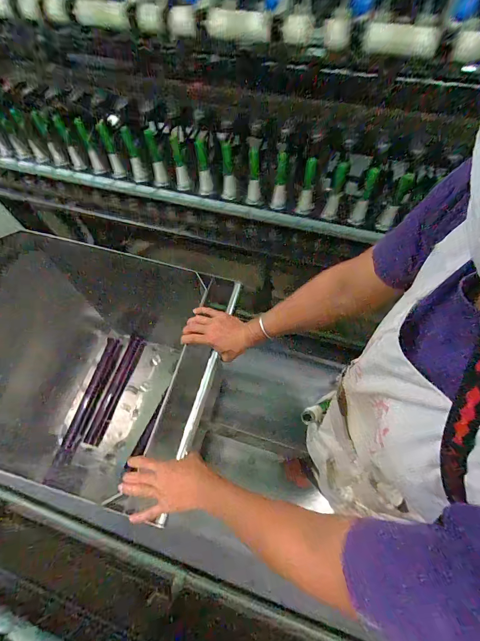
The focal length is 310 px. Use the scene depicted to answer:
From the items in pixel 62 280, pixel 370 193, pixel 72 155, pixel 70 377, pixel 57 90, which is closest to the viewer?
pixel 370 193

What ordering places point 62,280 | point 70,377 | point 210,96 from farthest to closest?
point 70,377 → point 62,280 → point 210,96

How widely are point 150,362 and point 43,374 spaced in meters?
0.409

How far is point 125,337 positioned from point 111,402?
10.88 inches

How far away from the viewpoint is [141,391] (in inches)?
51.93

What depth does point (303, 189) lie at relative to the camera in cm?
76.6

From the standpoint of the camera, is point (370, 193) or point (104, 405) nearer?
point (370, 193)

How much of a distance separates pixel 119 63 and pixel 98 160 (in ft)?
1.205

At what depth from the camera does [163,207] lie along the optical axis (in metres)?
1.006

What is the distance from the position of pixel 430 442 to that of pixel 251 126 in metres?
0.706

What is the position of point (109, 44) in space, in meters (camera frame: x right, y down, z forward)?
(-0.274, -0.578, 0.649)

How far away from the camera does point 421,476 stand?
261 millimetres

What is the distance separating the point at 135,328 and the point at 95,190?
0.553 metres

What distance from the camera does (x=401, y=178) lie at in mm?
677

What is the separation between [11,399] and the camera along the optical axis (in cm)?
116.2

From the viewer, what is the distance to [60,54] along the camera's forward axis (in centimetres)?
75.5

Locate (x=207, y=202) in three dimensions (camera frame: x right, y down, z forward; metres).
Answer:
(-0.094, -0.338, 0.893)

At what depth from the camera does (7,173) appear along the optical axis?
109.9 centimetres

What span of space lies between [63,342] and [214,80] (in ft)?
3.529

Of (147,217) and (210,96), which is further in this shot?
(147,217)

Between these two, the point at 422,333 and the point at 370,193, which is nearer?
the point at 422,333

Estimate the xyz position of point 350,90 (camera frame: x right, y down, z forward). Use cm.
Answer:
(21.0, -43.8, 59.2)

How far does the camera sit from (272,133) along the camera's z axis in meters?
0.721
